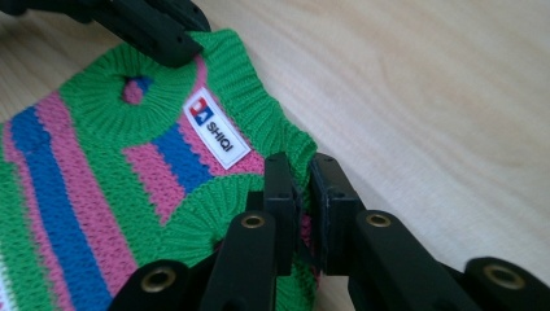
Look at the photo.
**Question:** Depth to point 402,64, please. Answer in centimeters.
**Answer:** About 14.0 cm.

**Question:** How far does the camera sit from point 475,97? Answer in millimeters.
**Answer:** About 128 mm.

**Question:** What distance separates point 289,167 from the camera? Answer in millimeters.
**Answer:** About 97 mm.

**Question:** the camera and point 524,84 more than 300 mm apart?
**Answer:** Nope.

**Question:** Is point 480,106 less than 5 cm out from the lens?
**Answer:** Nope.

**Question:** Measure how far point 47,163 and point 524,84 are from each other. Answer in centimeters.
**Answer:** About 21.7 cm.

